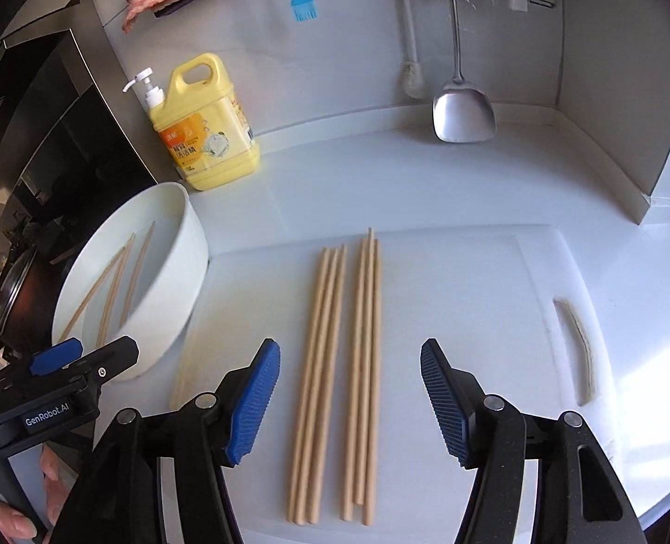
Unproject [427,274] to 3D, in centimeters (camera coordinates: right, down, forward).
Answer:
(8.1, 0.2, 24.1)

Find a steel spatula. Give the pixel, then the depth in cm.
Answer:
(463, 107), 32.2 cm

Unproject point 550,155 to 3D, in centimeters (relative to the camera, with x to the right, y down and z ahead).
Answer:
(32.6, -18.3, 31.9)

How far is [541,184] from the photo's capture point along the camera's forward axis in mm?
287

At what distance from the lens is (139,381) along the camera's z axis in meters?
0.259

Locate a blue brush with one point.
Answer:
[304,8]

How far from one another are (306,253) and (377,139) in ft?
0.812

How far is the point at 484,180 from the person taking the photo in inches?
12.19

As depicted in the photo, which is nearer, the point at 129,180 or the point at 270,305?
the point at 270,305

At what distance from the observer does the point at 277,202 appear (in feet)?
1.220

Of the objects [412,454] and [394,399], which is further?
[394,399]

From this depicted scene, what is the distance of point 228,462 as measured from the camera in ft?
0.199

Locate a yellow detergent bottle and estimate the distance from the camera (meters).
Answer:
[209, 131], 0.362 meters

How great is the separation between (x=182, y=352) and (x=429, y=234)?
0.903 ft

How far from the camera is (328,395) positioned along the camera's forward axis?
0.644 feet

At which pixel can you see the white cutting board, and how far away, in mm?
(465,315), 209 mm

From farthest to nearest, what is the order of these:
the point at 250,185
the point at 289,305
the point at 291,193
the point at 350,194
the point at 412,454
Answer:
1. the point at 250,185
2. the point at 291,193
3. the point at 350,194
4. the point at 289,305
5. the point at 412,454

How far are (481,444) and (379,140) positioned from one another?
17.19 inches

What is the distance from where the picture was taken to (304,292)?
0.261m

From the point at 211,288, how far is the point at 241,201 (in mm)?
158

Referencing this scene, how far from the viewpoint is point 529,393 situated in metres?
0.159
